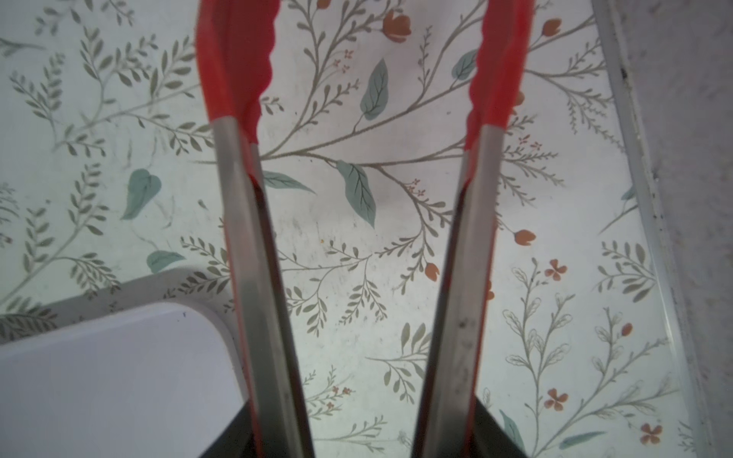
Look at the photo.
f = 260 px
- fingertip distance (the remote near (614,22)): Not in this picture
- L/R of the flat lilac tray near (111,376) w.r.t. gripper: Left
